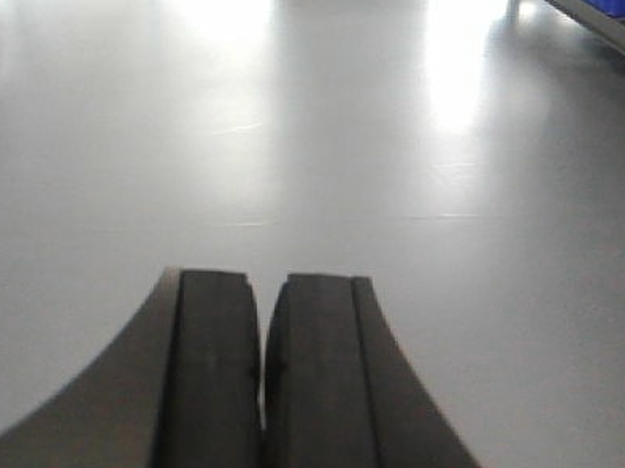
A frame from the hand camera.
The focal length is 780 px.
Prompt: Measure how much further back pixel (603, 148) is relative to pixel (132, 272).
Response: Depth difference is 51 cm.

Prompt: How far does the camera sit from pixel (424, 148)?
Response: It's 225 cm away.

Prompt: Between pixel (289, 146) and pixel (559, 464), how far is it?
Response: Around 121 cm, point to point.

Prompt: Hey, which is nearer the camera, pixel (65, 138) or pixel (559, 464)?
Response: Pretty sure it's pixel (559, 464).

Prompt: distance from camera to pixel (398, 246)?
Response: I'd say 182 cm.

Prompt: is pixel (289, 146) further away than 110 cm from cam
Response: yes

